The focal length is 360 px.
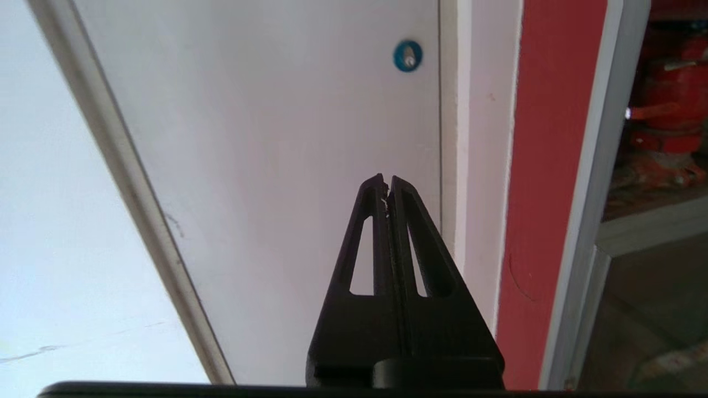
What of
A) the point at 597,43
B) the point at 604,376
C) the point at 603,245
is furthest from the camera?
the point at 604,376

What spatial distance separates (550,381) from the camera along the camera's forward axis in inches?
28.13

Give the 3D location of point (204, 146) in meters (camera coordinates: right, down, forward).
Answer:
(-0.253, -0.099, 0.602)

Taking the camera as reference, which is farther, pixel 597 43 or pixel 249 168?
pixel 249 168

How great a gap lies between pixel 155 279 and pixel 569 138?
724mm

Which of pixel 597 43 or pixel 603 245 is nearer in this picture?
pixel 597 43

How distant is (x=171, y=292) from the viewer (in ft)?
2.196

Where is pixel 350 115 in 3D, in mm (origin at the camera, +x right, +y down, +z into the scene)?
(-7, -156, 631)

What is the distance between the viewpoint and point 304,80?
59.2cm

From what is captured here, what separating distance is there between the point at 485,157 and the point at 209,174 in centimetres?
50.4

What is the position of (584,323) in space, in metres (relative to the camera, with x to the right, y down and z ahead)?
(0.415, 0.214, 0.643)

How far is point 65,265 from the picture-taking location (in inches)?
23.75

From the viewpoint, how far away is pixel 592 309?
0.623 meters

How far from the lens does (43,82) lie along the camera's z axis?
1.650 ft

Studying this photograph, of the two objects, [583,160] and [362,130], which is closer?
[583,160]

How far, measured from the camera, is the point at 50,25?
483 millimetres

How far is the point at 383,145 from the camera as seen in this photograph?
0.665 m

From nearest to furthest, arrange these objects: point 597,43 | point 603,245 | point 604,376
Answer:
1. point 597,43
2. point 603,245
3. point 604,376

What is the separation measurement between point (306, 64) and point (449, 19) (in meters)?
0.252

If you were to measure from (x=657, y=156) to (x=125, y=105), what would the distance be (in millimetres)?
885

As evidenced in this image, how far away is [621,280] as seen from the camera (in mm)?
604

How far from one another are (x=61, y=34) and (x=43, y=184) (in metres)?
0.225

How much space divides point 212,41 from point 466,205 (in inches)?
21.09
